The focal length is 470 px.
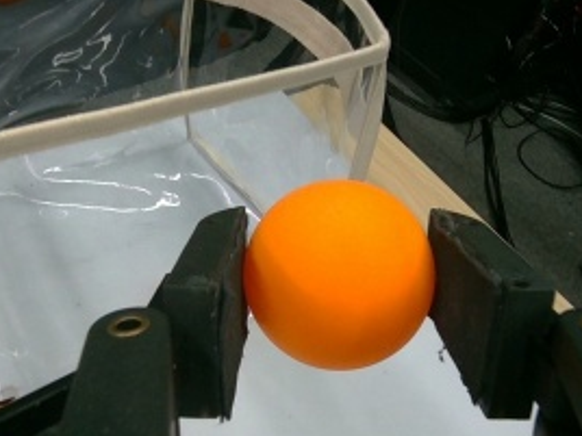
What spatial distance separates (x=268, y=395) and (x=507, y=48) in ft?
4.98

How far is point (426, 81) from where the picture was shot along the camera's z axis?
5.262 ft

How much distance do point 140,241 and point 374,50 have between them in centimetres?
24.7

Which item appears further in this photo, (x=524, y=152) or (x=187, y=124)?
(x=524, y=152)

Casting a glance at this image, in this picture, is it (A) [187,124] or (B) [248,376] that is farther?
(A) [187,124]

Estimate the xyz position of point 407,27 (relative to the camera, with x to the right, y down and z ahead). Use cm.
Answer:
(37.5, -61.6, 151.1)

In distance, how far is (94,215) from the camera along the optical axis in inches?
15.32

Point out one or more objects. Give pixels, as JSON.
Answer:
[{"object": "orange ball", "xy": [339, 274]}]

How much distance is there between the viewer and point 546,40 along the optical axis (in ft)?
5.34

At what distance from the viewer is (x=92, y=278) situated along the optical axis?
0.35 m

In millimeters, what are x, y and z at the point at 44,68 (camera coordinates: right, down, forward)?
(-167, -102, 321)

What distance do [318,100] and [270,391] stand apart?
326 millimetres

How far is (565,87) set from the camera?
172.5 centimetres

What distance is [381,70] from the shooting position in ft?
0.78

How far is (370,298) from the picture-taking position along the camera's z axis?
0.270ft

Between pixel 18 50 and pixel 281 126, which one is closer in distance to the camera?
pixel 18 50

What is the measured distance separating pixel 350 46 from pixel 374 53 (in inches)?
3.00

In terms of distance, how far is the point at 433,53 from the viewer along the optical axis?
1.54m
